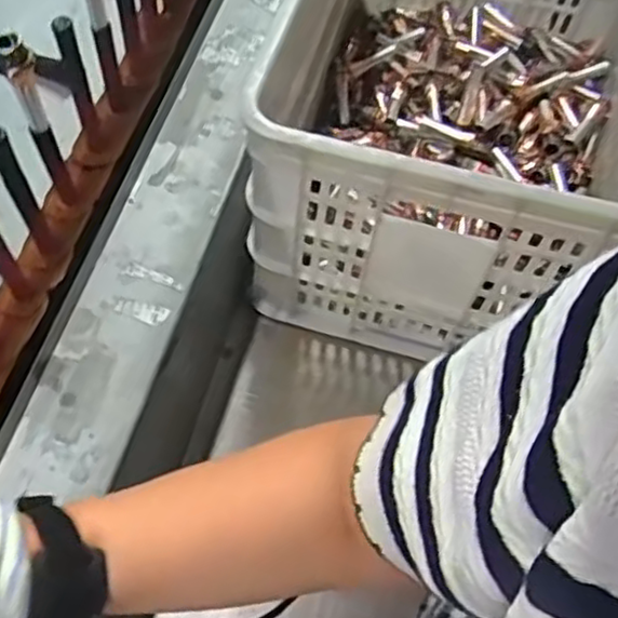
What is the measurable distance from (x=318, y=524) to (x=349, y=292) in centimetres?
41.6

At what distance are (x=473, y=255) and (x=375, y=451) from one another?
0.34 meters

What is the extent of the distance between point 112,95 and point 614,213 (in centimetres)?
45.4

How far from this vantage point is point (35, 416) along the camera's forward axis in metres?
0.58

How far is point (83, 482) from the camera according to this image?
0.55 m

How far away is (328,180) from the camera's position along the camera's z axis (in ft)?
2.06

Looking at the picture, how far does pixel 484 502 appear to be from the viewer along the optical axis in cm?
25.5

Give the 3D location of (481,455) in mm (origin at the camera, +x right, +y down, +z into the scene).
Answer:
(61, 53, 275)

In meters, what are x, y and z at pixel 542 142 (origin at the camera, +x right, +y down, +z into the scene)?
(0.265, -0.190, 0.915)

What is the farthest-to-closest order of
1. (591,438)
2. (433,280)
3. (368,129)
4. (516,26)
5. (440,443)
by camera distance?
(516,26) > (368,129) > (433,280) > (440,443) > (591,438)

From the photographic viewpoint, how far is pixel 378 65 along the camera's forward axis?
103.6 cm

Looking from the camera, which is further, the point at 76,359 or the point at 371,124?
the point at 371,124

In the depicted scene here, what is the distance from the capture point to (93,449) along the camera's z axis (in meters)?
0.56

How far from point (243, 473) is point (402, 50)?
82.4 cm

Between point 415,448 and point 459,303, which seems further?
point 459,303

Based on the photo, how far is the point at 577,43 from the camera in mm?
1081

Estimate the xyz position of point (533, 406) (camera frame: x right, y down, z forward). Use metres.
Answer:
(0.071, 0.032, 0.247)

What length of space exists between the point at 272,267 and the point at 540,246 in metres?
0.26

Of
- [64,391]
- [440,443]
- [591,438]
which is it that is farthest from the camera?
[64,391]

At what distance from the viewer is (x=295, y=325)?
840 mm

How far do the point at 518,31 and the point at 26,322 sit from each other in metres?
0.81

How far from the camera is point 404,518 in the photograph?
0.32 meters

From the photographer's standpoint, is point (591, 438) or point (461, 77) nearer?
point (591, 438)
